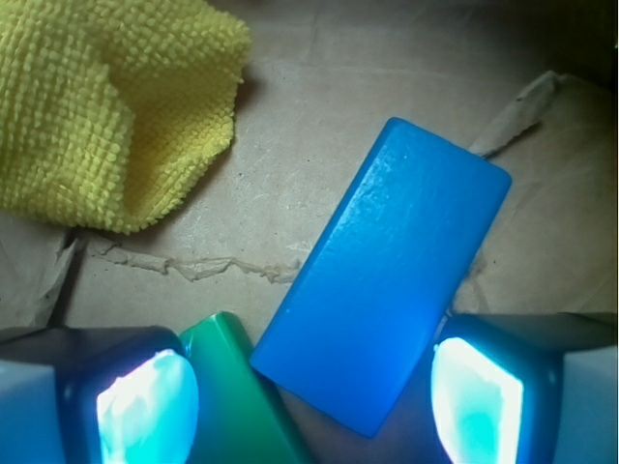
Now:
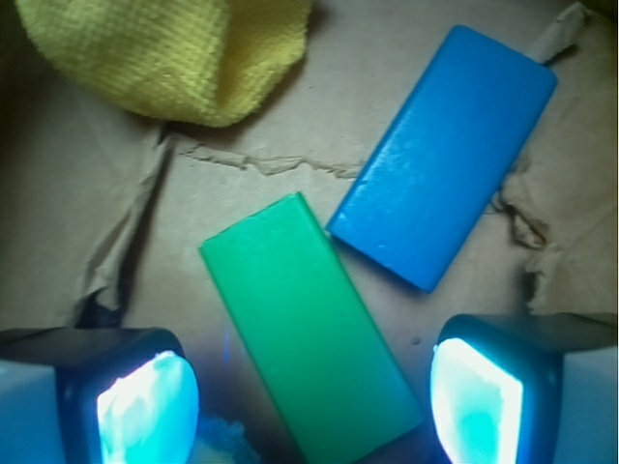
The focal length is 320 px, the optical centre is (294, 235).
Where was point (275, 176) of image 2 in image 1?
[201, 281]
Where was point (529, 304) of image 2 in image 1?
hidden
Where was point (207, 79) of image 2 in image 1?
[110, 190]
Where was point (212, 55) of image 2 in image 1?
[113, 164]
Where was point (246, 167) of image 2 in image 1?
[168, 272]
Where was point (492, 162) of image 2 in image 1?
[439, 285]
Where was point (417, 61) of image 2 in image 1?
[358, 145]
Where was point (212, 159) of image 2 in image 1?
[128, 263]
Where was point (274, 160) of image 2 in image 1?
[199, 263]
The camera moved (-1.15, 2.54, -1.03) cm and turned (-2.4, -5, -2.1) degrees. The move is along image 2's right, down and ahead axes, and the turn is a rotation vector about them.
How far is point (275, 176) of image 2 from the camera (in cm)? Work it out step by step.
In image 1: (201, 281)
Lens distortion: small
Without the rotation = (201, 281) rotated by (2.4, 5, 2.1) degrees = (230, 264)
Shift in y = 264 - 176 = 88 px
Pixels from centre = 264 - 235 = 29 px
Depth = (focal length * move down - pixels from centre * move ahead) / shift = (320 * 2.54 - 29 * (-1.03)) / 88 = (812.8 - (-29.87)) / 88 = 842.67 / 88 = 9.6 cm
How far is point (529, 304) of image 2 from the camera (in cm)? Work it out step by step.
In image 1: hidden, so can't triangulate
Depth by eye ≈ 7.8 cm
